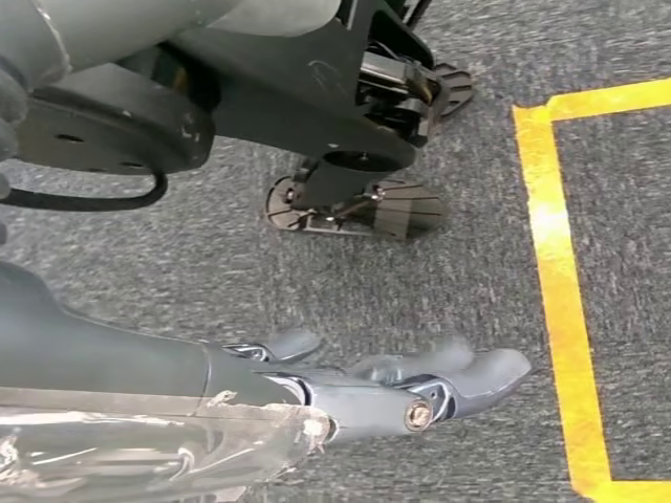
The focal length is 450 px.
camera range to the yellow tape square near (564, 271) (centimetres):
22.1
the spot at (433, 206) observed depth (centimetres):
24.1
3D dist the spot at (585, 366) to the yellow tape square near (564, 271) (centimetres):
4.8
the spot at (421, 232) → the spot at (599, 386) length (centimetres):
11.7
